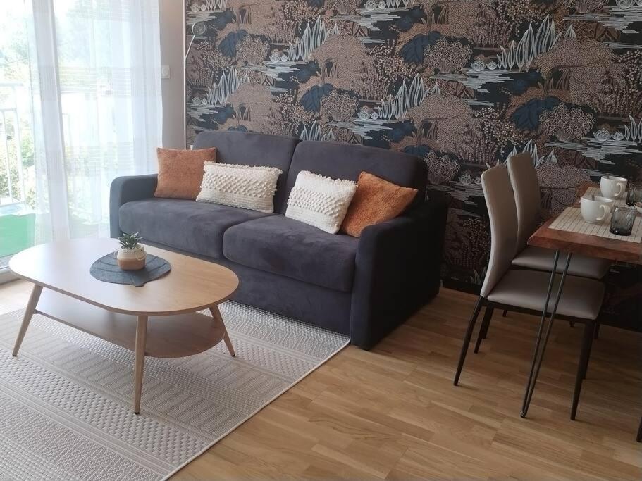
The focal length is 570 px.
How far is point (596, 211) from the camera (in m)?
2.273
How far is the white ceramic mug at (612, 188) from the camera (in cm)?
275.7
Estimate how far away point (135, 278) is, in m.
2.543
